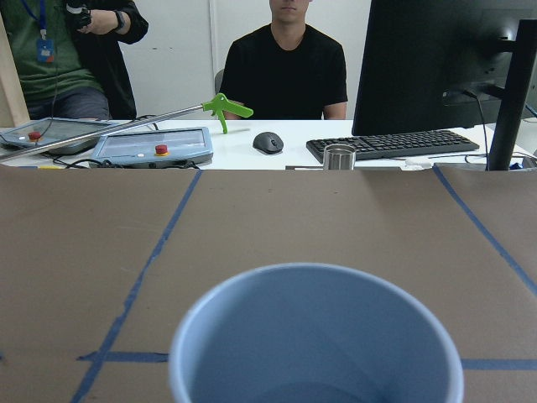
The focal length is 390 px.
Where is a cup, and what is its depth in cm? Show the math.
Position in the image: (338, 155)
Edges: (323, 156), (355, 157)
Size in the image = √((355 − 323)² + (157 − 156)²) = 32 px
Physical size ≈ 5.6 cm
Distance from the camera = focal length × physical size ÷ size in the image = 390 × 5.6 ÷ 32 = 68.2 cm
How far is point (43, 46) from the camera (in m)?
1.508
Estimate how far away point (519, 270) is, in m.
0.414
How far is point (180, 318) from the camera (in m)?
0.355
